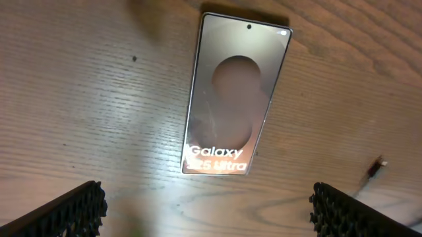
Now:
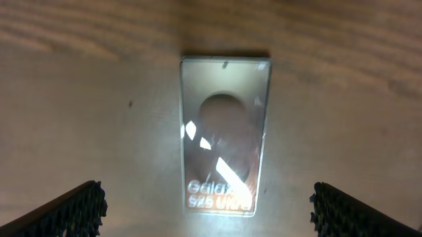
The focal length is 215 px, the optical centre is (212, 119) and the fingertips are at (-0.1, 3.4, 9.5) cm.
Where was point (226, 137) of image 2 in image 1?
[236, 103]
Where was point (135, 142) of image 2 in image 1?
[135, 102]
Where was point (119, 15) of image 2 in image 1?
out of view
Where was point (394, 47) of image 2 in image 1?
[386, 30]
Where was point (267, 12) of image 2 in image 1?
out of view
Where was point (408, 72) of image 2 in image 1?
[389, 54]
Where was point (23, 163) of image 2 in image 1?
out of view
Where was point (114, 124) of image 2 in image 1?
[111, 80]
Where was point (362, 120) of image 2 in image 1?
[347, 92]
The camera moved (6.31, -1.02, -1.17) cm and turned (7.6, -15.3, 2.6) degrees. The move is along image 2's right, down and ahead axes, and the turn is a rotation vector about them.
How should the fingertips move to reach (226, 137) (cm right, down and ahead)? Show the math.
Same point in image 1: (236, 103)
Lens distortion: small
With the camera's turn undone = (236, 103) rotated by (-7.6, 15.3, -2.6) degrees = (297, 129)
Parallax in x = 297 - 226 = 71 px
Pixels from centre = 297 - 212 = 85 px
Depth = (focal length * move right - pixels from centre * move ahead) / parallax = (215 * 6.31 - 85 * (-1.17)) / 71 = (1356.65 - (-99.45)) / 71 = 1456.1 / 71 = 20.5 cm
Right of the camera = (x - centre x) * depth / focal length = (226 - 212) * 20.5 / 215 = 1.3 cm
Down from the camera = (y - centre y) * depth / focal length = (137 - 119) * 20.5 / 215 = 1.7 cm
Offset = (right, down, depth) - fingertips = (1.3, 1.7, 20.5) - (-0.1, 3.4, 9.5) = (1.4, -1.7, 11.0) cm
Between the fingers? no
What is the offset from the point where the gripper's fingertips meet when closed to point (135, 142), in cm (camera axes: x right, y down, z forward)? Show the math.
Same point in image 1: (135, 102)
Lens distortion: small
With the camera's turn undone = (135, 102) rotated by (-7.6, 15.3, -2.6) degrees = (196, 133)
Parallax in x = 196 - 135 = 61 px
Pixels from centre = 196 - 212 = -16 px
Depth = (focal length * move right - pixels from centre * move ahead) / parallax = (215 * 6.31 - (-16) * (-1.17)) / 61 = (1356.65 - 18.72) / 61 = 1337.93 / 61 = 21.9 cm
Right of the camera = (x - centre x) * depth / focal length = (135 - 212) * 21.9 / 215 = -7.8 cm
Down from the camera = (y - centre y) * depth / focal length = (142 - 119) * 21.9 / 215 = 2.3 cm
Offset = (right, down, depth) - fingertips = (-7.8, 2.3, 21.9) - (-0.1, 3.4, 9.5) = (-7.7, -1.1, 12.4) cm
Between the fingers? no
